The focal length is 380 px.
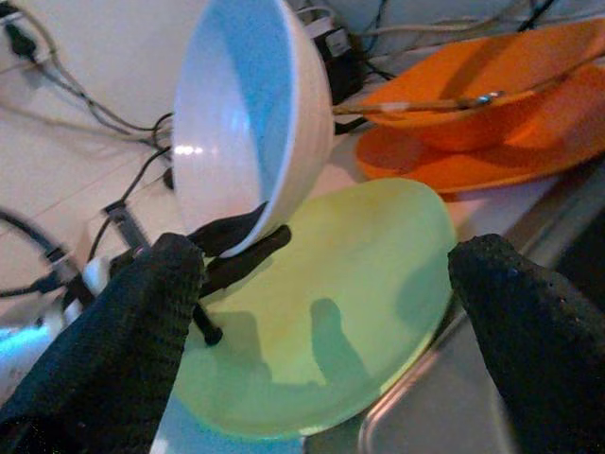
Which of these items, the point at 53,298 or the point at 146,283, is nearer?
the point at 146,283

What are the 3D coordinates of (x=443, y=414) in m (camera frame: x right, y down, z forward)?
(0.064, 0.087, 0.168)

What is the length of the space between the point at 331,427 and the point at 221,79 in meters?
0.240

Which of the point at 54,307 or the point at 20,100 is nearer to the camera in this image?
the point at 54,307

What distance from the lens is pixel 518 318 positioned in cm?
7.3

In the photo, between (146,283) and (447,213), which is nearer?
(146,283)

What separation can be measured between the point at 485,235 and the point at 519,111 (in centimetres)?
23.5

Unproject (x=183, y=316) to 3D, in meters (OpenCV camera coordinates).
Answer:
(-0.027, 0.021, 0.085)

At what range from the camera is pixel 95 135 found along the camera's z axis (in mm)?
641

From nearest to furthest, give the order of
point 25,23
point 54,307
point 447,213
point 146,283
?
point 146,283 → point 54,307 → point 447,213 → point 25,23

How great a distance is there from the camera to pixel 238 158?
0.292 metres

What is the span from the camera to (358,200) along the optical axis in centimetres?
32.0

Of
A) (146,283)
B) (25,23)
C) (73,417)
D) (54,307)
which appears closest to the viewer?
(73,417)

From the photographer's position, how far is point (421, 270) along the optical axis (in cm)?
23.4

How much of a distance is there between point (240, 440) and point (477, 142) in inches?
11.18

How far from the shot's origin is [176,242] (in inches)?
3.61

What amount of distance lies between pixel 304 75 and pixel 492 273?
0.113 metres

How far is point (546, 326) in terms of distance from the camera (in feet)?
0.215

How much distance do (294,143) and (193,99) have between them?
163 millimetres

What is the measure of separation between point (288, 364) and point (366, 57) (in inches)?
22.20

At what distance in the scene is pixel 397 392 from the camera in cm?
18.3

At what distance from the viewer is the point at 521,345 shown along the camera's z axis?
0.072 meters

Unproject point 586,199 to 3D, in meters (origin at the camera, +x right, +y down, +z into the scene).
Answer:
(0.185, -0.016, 0.241)
